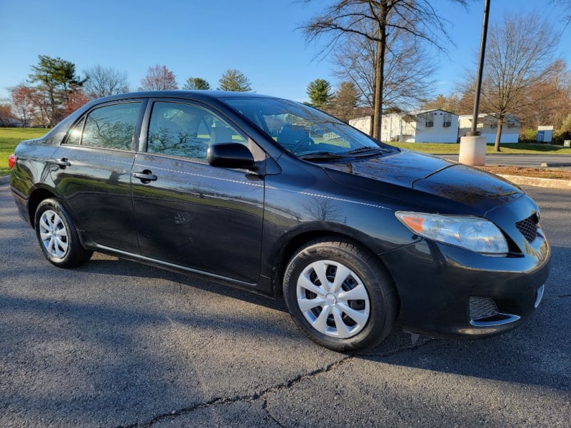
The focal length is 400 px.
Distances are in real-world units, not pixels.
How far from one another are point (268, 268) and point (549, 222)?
193 inches

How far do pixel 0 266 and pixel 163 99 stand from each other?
2.52m

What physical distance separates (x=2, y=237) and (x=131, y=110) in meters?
3.15

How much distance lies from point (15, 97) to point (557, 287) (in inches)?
3053

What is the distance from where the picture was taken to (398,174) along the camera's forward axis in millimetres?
2566

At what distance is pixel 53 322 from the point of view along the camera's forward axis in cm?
290

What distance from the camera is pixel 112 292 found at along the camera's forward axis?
340 centimetres

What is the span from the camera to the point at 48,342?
263 cm

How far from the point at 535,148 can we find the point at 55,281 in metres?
50.3

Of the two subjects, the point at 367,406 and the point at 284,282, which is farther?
the point at 284,282

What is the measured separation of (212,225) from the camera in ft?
9.16

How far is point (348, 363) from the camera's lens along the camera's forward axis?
239 centimetres

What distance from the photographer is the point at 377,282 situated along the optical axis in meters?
2.26

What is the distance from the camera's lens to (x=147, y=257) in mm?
3252

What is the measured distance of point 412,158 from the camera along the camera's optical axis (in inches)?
127

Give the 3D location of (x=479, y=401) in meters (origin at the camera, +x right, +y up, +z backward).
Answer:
(1.00, -0.97, -2.04)

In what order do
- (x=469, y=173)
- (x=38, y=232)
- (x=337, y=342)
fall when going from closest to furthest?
(x=337, y=342) → (x=469, y=173) → (x=38, y=232)

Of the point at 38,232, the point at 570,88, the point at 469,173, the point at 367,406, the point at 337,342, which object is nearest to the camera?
the point at 367,406

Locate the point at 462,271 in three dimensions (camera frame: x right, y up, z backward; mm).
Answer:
(936, -303, -2104)

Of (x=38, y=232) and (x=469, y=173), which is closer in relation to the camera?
(x=469, y=173)

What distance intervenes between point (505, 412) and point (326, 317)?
1.03 meters

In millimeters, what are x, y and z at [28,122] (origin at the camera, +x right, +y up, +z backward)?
(-43385, 15465, -67188)

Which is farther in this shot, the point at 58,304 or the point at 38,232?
the point at 38,232
